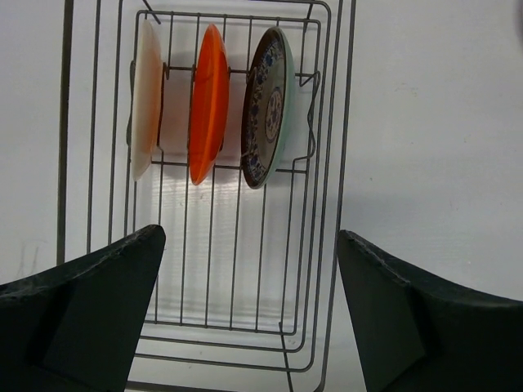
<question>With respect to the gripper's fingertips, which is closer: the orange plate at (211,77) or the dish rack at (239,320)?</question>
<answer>The orange plate</answer>
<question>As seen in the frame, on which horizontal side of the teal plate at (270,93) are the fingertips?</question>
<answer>Left</answer>
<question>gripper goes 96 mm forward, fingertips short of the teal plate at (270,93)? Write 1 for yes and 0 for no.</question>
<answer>1</answer>
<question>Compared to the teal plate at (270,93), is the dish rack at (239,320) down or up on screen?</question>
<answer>Down</answer>
